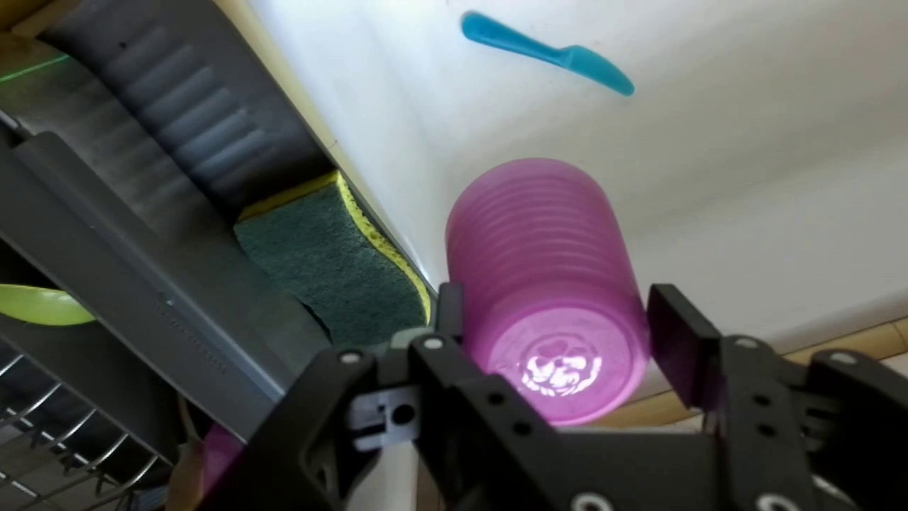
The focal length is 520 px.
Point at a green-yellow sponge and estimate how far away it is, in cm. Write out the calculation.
Position in the image: (333, 262)
Edges: (296, 297), (379, 232)
Size in pixels = sqrt((379 - 296)^2 + (297 - 232)^2) = 105 px
True size: about 6.8 cm
Depth = focal length * true size / size in pixels = 520 * 6.8 / 105 = 33.7 cm
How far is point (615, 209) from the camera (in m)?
0.566
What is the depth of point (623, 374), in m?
0.153
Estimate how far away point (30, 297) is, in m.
0.211
